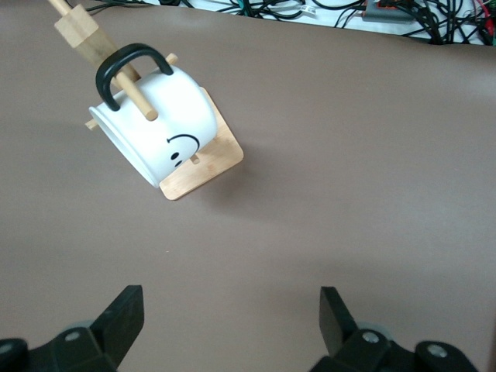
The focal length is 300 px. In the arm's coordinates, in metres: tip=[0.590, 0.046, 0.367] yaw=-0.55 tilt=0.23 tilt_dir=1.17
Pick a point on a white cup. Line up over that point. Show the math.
White cup: pixel (157, 145)
Spot straight below the gripper: (252, 253)
Gap right in the image: about -0.071 m
Gap up in the image: about 0.114 m
Image right, in the arm's axes = (cos(yaw), sin(yaw)) = (cos(-0.55), sin(-0.55)) = (0.853, -0.523)
Image up, in the arm's axes = (-sin(yaw), cos(yaw)) = (0.523, 0.853)
Move = gap right * image right + gap up * image up = -0.071 * (0.853, -0.523) + 0.114 * (0.523, 0.853) = (-0.001, 0.134) m
New position = tip + move = (0.590, 0.046) + (-0.001, 0.134) = (0.589, 0.180) m
Distance to move = sqrt((-0.001)^2 + 0.134^2) = 0.134 m
Lined up before moving (within 0.02 m)? 0.134 >= 0.02, so no
